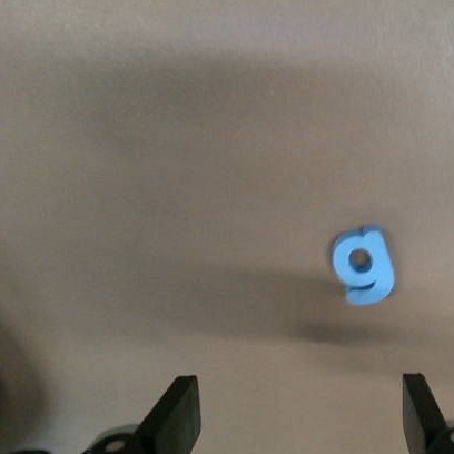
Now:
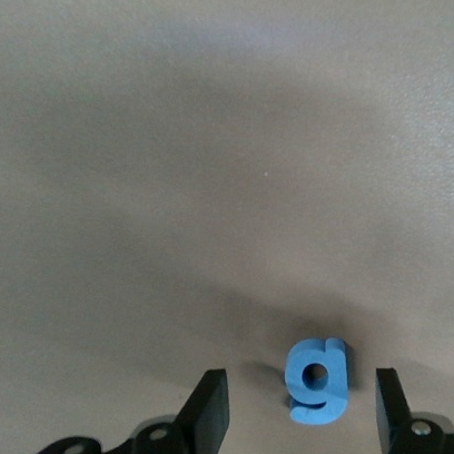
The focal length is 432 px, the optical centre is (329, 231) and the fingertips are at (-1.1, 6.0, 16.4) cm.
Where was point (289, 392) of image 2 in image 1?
[341, 279]
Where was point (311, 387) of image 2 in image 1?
[359, 270]
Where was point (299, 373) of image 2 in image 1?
[346, 260]
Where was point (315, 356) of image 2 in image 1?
[356, 242]
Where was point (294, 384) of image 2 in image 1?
[343, 271]
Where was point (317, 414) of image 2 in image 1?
[369, 294]
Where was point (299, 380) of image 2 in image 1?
[347, 266]
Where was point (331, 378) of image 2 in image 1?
[375, 259]
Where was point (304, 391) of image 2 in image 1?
[353, 275]
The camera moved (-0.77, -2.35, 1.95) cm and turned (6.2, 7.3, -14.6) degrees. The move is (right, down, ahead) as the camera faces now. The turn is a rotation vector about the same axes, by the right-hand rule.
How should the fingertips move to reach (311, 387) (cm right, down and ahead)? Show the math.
In image 1: (359, 270)
Lens distortion: small
Without the rotation = (359, 270) rotated by (-6.2, -7.3, 14.6) degrees = (287, 317)
Shift in y = 317 − 387 = -70 px
Pixels from centre = 317 − 231 = 86 px
Depth = (focal length × move down − pixels from centre × move ahead) ÷ shift = (432 × (-2.35) − 86 × 1.95) ÷ (-70) = (-1015.2 − 167.7) ÷ (-70) = -1182.9 ÷ (-70) = 16.9 cm
Right of the camera = (x − centre x) × depth ÷ focal length = (311 − 329) × 16.9 ÷ 432 = -0.7 cm
Down from the camera = (y − centre y) × depth ÷ focal length = (387 − 231) × 16.9 ÷ 432 = 6.1 cm
From the fingertips = (right, down, depth) − fingertips = (-0.7, 6.1, 16.9) − (-1.1, 6.0, 16.4) = (0.4, 0.1, 0.5) cm
Would the fingertips close on that exact spot? maybe
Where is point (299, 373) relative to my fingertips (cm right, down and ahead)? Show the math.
In image 1: (346, 260)
Lens distortion: small
Without the rotation = (346, 260) rotated by (-6.2, -7.3, 14.6) degrees = (277, 304)
Shift in y = 304 − 373 = -69 px
Pixels from centre = 304 − 231 = 73 px
Depth = (focal length × move down − pixels from centre × move ahead) ÷ shift = (432 × (-2.35) − 73 × 1.95) ÷ (-69) = (-1015.2 − 142.35) ÷ (-69) = -1157.55 ÷ (-69) = 16.8 cm
Right of the camera = (x − centre x) × depth ÷ focal length = (299 − 329) × 16.8 ÷ 432 = -1.2 cm
Down from the camera = (y − centre y) × depth ÷ focal length = (373 − 231) × 16.8 ÷ 432 = 5.5 cm
From the fingertips = (right, down, depth) − fingertips = (-1.2, 5.5, 16.8) − (-1.1, 6.0, 16.4) = (-0.1, -0.5, 0.4) cm
Would the fingertips close on that exact spot? yes
